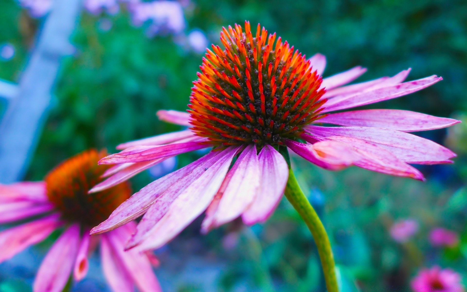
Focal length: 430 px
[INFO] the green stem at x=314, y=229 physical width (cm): 0.3
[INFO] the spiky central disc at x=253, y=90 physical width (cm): 3.8
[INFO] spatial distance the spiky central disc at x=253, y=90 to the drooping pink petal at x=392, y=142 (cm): 4.5
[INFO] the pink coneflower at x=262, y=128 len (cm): 10.3
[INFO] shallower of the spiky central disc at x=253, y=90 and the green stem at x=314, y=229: green stem
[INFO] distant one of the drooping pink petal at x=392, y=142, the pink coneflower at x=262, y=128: pink coneflower
